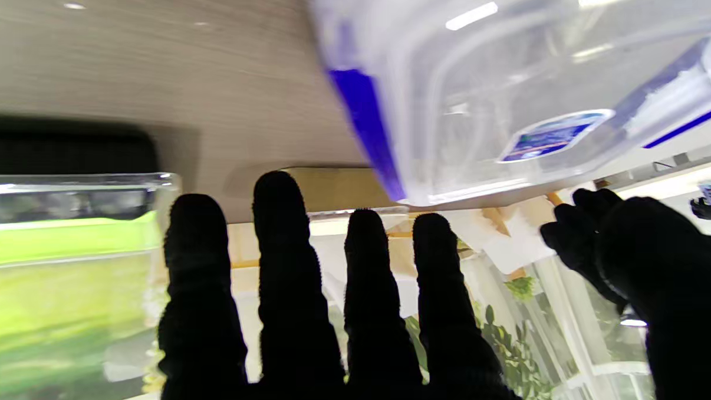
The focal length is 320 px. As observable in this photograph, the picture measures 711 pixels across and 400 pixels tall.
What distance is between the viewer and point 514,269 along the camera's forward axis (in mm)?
871

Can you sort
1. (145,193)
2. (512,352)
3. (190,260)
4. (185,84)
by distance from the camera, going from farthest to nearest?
1. (512,352)
2. (145,193)
3. (185,84)
4. (190,260)

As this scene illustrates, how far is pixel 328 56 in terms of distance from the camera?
170 mm

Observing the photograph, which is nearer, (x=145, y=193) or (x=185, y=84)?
(x=185, y=84)

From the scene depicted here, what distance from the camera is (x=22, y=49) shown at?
0.437ft

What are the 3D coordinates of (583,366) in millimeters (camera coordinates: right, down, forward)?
(635, 465, 884)

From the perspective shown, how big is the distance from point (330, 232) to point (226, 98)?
216 mm

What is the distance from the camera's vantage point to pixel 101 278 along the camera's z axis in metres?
0.424

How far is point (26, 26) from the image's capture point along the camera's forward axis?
12.4 centimetres

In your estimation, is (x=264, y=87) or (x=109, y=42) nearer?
(x=109, y=42)

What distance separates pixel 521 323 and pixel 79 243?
88.2 centimetres

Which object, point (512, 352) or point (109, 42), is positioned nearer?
point (109, 42)

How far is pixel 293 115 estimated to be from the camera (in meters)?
0.226

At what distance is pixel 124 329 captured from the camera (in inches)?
16.38

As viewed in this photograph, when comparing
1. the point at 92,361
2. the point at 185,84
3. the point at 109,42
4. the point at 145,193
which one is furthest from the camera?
the point at 92,361

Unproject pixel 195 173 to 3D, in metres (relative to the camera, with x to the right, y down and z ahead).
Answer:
(-0.144, -0.024, 0.292)

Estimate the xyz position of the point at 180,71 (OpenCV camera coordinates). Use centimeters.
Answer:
(-8.9, -6.5, 16.4)

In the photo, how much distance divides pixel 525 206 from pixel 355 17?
3.325 ft

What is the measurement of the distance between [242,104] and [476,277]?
727 mm

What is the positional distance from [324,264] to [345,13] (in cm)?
46.9

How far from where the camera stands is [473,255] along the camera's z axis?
2.665 ft

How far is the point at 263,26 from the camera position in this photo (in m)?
0.145

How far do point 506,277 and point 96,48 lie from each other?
0.910 m
